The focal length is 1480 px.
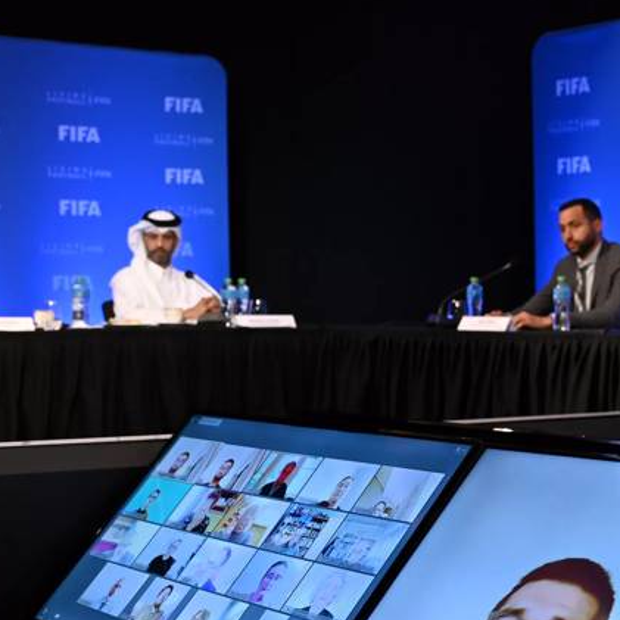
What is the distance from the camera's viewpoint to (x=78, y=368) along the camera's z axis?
5442 mm

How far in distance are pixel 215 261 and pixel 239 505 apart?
251 inches

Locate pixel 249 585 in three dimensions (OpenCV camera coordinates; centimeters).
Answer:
(-8, 37, 197)

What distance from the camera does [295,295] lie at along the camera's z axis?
8.49m

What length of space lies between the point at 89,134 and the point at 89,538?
6.02m

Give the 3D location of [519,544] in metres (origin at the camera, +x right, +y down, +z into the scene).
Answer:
(0.24, 0.26, 1.66)

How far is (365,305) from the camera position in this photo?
8520mm

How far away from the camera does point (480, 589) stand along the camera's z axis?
1.65 m

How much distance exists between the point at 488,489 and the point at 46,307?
6.61 metres

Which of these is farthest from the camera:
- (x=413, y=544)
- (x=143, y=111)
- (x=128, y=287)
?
(x=143, y=111)

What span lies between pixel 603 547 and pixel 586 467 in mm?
131

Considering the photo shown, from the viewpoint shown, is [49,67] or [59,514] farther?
[49,67]

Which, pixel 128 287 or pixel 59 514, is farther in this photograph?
pixel 128 287

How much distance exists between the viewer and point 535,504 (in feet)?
5.56

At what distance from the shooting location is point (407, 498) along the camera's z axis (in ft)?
6.17

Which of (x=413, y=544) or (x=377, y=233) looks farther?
(x=377, y=233)

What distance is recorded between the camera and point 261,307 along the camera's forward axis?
6472 mm

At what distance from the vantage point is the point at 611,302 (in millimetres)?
6168

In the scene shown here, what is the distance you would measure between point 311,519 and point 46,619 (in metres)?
0.59

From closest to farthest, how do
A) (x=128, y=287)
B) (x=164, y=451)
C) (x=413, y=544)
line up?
(x=413, y=544)
(x=164, y=451)
(x=128, y=287)

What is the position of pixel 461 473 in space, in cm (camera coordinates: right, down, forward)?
(19, 20, 184)

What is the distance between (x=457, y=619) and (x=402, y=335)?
13.1 ft

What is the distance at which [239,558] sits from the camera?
203 centimetres
